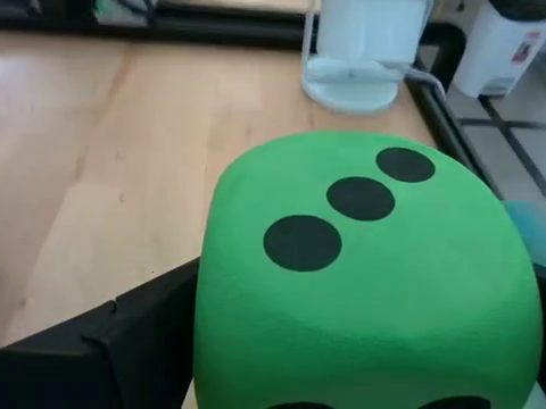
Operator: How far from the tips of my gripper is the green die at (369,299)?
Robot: 4.0 cm.
